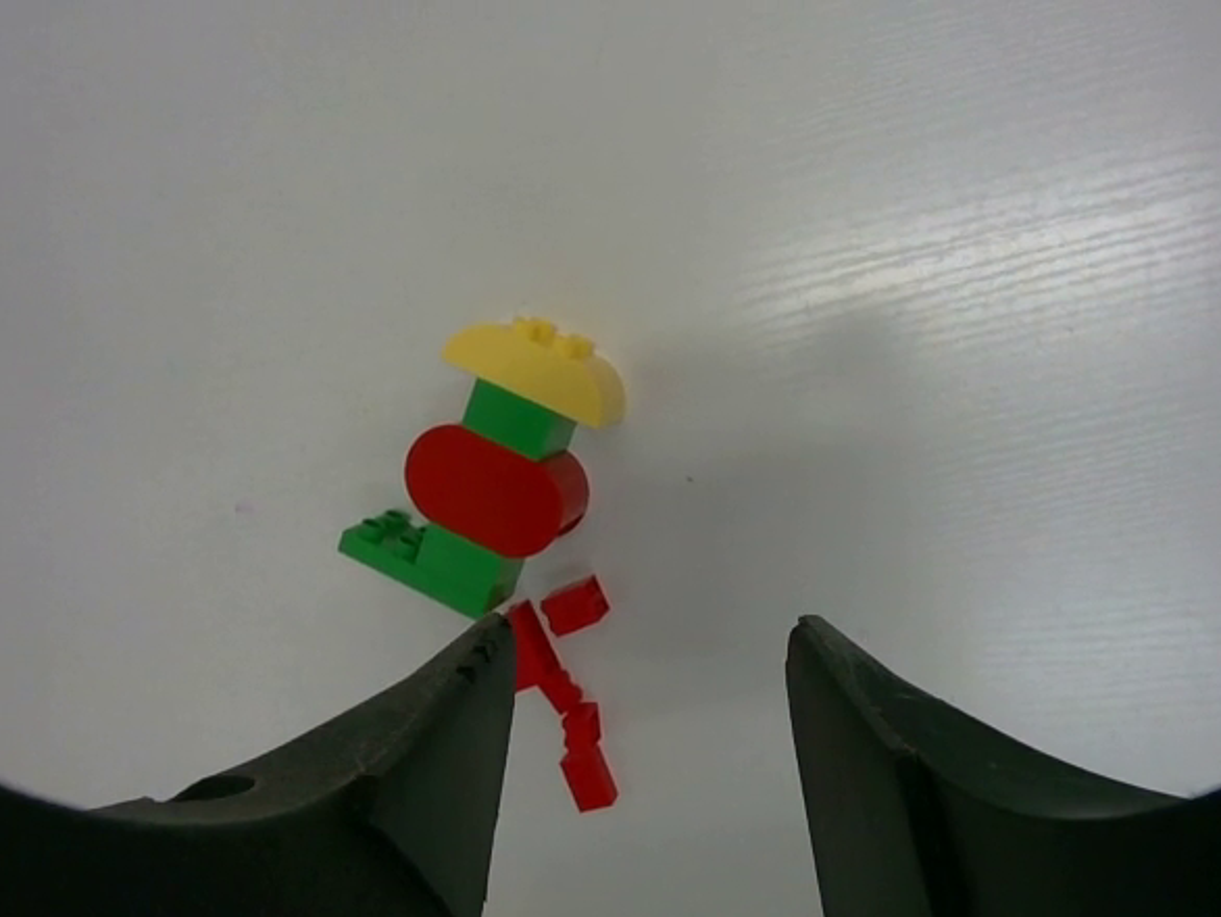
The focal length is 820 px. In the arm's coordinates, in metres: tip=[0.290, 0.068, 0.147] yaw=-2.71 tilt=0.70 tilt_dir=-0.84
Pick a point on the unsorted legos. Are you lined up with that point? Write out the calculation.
Unsorted legos: at (503, 490)
Going straight down, the gripper lands at: (757, 491)
Offset right in the picture ~ -0.086 m
Offset up in the picture ~ 0.003 m
Picture right, in the arm's axes = (cos(yaw), sin(yaw)) = (cos(-2.71), sin(-2.71)) = (-0.908, -0.418)
Picture up, in the arm's axes = (-sin(yaw), cos(yaw)) = (0.418, -0.908)
Move = offset right * picture right + offset up * picture up = -0.086 * (-0.908, -0.418) + 0.003 * (0.418, -0.908) = (0.079, 0.033) m
New position = tip + move = (0.290, 0.068) + (0.079, 0.033) = (0.369, 0.101) m
Distance to move = sqrt(0.079**2 + 0.033**2) = 0.086 m
Lined up (within 0.02 m)? 0.086 >= 0.02, so no
